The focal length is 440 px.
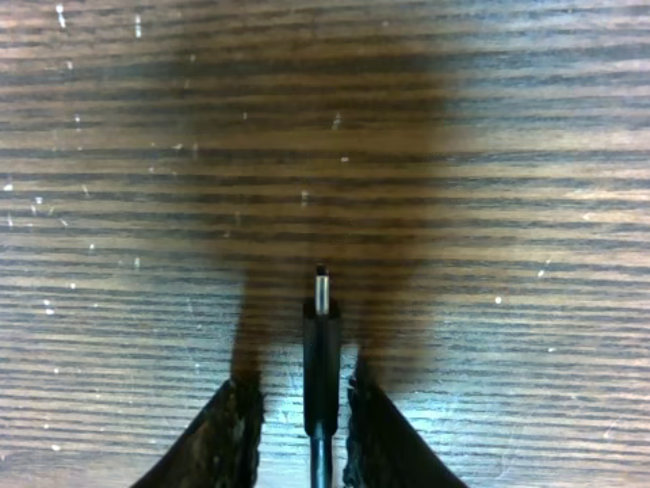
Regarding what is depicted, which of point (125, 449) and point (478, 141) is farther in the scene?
point (125, 449)

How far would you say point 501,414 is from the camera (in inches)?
3.82

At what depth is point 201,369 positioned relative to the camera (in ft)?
0.32

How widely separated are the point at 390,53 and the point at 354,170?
0.064 ft

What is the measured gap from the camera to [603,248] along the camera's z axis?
0.265 feet

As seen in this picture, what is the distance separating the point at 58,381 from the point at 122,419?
1.7 centimetres

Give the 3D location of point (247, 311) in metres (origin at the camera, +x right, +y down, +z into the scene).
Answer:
(-0.016, 0.014, 0.089)

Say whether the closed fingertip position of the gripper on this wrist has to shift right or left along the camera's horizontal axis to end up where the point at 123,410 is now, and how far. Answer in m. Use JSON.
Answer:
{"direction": "left", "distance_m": 0.044}

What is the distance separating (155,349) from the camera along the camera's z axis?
0.310 feet

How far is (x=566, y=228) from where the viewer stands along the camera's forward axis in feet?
0.26

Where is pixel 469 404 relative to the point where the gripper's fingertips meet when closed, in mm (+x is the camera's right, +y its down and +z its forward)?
(35, 0, 1)

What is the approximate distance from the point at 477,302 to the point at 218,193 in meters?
0.05

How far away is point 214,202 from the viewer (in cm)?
8.0

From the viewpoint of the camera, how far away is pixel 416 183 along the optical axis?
7.7 centimetres

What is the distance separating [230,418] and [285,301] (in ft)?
0.08

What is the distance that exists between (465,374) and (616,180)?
47mm

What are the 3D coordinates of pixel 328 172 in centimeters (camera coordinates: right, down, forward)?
(0.1, -1.3, 7.7)

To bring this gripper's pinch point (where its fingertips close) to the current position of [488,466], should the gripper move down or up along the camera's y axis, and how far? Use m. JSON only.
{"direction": "down", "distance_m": 0.018}

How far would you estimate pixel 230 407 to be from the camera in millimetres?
76

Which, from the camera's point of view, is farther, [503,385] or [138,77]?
[503,385]

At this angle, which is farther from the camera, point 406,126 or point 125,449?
point 125,449

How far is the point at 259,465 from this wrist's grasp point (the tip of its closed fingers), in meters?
0.03

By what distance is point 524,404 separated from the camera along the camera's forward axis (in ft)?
0.31

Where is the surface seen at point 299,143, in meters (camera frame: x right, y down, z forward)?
(-0.004, -0.017, 0.076)
